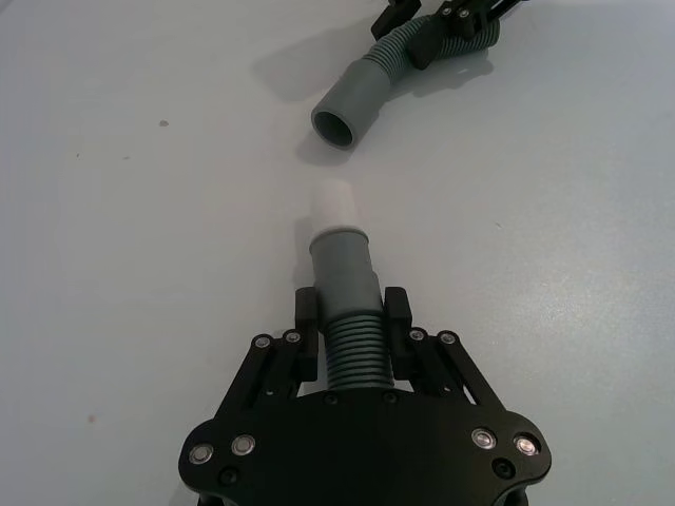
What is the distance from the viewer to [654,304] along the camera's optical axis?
176 millimetres

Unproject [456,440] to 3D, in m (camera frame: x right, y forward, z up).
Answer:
(0.028, 0.096, -0.043)

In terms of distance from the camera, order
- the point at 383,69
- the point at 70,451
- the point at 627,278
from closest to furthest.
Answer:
the point at 70,451 → the point at 627,278 → the point at 383,69

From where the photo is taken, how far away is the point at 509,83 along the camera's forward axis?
0.27m

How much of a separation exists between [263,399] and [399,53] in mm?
199

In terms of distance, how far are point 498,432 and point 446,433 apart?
0.01 metres

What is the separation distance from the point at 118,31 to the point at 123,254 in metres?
0.19

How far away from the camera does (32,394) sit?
129mm

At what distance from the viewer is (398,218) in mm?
190

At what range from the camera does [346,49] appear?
278mm

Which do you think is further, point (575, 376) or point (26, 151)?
point (26, 151)

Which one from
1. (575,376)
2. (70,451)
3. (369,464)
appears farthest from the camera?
(575,376)

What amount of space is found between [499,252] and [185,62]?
214mm

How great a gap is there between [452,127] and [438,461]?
193 mm

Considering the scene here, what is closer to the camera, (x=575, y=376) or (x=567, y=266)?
(x=575, y=376)

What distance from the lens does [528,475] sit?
0.290 ft

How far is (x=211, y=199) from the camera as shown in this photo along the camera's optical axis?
0.611ft

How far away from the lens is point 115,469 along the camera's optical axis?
0.12 meters

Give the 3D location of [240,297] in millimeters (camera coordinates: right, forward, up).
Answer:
(-36, 157, -16)

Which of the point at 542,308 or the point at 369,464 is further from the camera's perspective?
the point at 542,308

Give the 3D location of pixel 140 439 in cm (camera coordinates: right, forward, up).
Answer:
(-5.9, 12.5, -5.6)

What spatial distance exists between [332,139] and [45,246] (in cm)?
13.9

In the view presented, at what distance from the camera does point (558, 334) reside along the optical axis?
16.2 cm
